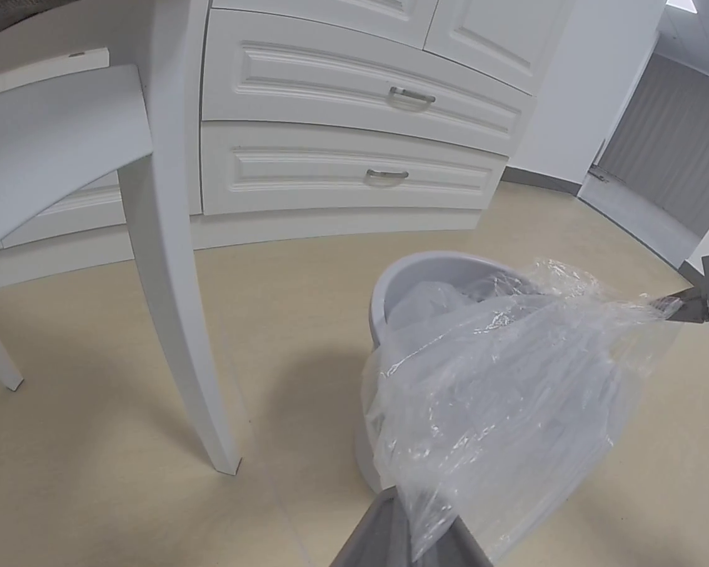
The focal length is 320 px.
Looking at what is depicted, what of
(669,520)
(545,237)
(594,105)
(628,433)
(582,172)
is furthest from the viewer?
(582,172)

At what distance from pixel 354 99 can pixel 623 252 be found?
158.7cm

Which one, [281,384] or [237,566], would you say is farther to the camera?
[281,384]

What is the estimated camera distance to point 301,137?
614 millimetres

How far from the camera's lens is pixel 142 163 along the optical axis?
0.435 feet

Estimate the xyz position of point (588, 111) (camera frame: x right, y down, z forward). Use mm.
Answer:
(1373, -1116, 1566)

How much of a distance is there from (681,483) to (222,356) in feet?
2.852

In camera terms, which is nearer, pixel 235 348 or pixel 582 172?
pixel 235 348

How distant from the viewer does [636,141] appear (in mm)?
4355

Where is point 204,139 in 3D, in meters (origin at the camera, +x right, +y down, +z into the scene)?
(-0.267, -0.256, 0.539)

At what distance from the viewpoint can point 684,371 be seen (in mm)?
631

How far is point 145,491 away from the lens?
0.295 meters

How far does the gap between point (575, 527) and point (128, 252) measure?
911 millimetres

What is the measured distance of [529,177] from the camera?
1.759 meters

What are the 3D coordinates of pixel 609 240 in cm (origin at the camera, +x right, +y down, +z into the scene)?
(136.6, -27.8, 143.4)

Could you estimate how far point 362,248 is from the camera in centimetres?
78.8

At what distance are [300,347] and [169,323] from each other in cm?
32.8

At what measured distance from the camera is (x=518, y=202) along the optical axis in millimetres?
1423

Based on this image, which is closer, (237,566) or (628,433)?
(237,566)

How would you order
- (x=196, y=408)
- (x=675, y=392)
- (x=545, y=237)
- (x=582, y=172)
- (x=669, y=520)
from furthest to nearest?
(x=582, y=172)
(x=545, y=237)
(x=675, y=392)
(x=669, y=520)
(x=196, y=408)

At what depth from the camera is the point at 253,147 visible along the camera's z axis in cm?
58.7

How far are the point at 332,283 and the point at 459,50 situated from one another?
571 millimetres

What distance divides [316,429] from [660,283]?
68.37 inches
